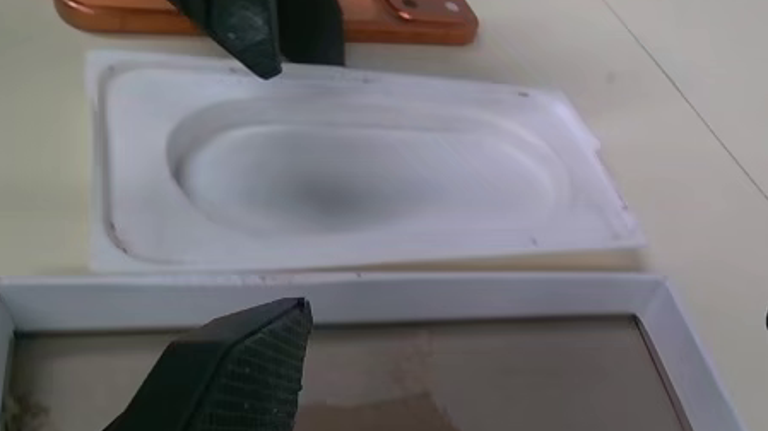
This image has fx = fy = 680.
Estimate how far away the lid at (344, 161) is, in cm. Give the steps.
Real size ≈ 17.1 cm
Endpoints: (94, 161), (599, 161)
Size in pixels = 599 − 94 = 505 px
Depth = focal length × real size ÷ size in pixels = 680 × 17.1 ÷ 505 = 23.0 cm
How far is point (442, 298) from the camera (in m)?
0.187
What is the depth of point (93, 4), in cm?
21.5
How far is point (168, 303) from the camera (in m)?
0.163
